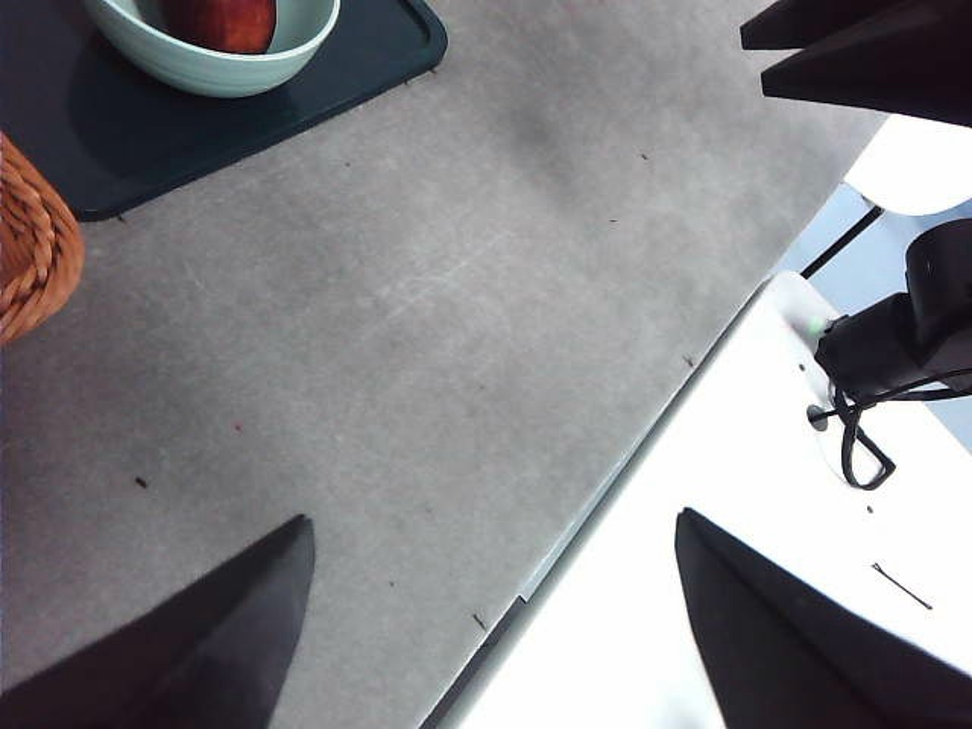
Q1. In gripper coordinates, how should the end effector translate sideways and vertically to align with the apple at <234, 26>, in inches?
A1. Go 4.9 in to the left and 4.2 in up.

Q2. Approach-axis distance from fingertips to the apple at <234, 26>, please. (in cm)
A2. 25.9 cm.

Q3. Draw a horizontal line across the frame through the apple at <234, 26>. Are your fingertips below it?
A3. Yes.

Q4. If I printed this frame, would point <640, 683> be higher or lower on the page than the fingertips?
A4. Point <640, 683> is lower in the frame.

